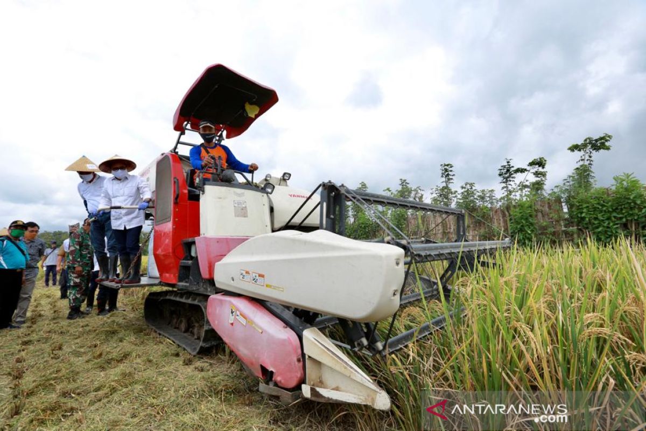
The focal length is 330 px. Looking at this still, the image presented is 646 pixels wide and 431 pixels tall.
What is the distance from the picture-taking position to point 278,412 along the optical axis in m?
2.20

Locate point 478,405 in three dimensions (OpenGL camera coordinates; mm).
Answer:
(772, -946, -1630)

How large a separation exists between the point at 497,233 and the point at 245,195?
6.33 m

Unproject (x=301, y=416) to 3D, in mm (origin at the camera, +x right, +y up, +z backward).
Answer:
(-143, -1313, -2148)

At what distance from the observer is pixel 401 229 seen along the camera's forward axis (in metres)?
8.55

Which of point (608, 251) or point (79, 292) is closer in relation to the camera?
point (608, 251)

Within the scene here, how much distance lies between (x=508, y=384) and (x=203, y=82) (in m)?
4.17

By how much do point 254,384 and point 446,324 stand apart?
5.30 feet

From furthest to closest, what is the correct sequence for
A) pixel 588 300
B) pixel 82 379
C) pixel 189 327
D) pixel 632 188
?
pixel 632 188, pixel 189 327, pixel 82 379, pixel 588 300

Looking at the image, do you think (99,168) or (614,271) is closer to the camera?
(614,271)

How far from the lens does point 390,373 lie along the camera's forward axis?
6.68ft

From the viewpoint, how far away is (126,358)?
3.38m

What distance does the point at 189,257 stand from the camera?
11.6ft

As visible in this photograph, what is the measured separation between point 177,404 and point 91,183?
4.55 m

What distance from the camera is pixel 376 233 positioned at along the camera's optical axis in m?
8.41

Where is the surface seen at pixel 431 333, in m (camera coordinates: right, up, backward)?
(0.77, -0.84, -2.34)

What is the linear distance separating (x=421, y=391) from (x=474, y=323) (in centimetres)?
50

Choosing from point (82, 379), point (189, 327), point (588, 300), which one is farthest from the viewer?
point (189, 327)

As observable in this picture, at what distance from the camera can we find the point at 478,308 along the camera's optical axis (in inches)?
79.0

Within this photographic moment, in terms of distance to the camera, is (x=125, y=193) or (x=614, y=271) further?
(x=125, y=193)

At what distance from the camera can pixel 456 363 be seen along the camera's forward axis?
1.73m

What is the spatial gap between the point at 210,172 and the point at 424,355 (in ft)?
9.09

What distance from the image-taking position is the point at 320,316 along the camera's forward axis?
8.32 feet
